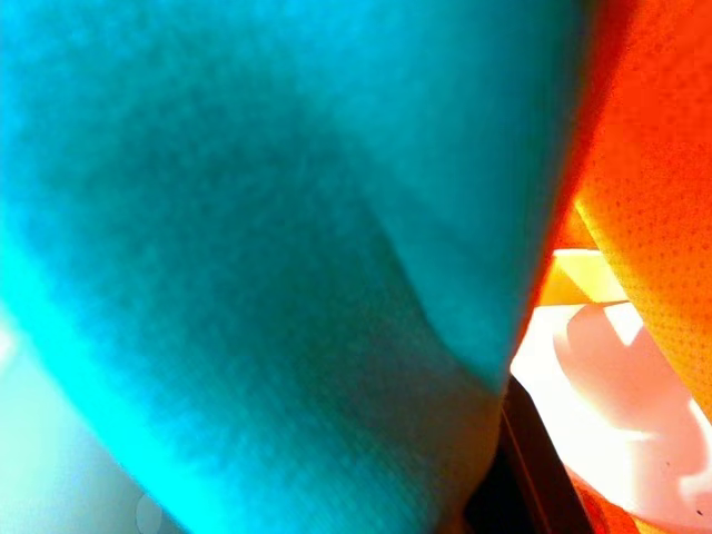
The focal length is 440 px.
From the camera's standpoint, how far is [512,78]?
0.158 feet

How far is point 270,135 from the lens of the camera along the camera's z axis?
0.156 feet

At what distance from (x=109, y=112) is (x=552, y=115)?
1.90 inches

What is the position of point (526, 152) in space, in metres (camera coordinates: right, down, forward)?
(0.021, -0.014, 0.053)

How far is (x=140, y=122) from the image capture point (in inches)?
1.71

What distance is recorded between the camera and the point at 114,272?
44 millimetres

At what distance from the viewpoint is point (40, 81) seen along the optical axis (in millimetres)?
37

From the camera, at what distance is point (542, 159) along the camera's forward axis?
0.178ft

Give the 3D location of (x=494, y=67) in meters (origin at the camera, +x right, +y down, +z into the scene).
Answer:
(0.016, -0.022, 0.047)

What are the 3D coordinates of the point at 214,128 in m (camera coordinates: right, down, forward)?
(-0.014, -0.014, 0.046)

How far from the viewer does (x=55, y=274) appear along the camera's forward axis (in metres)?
0.042

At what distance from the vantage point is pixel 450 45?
4.5cm

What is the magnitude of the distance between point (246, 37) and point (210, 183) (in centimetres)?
1.5

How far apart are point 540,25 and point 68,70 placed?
1.81 inches

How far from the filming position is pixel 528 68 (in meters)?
0.048
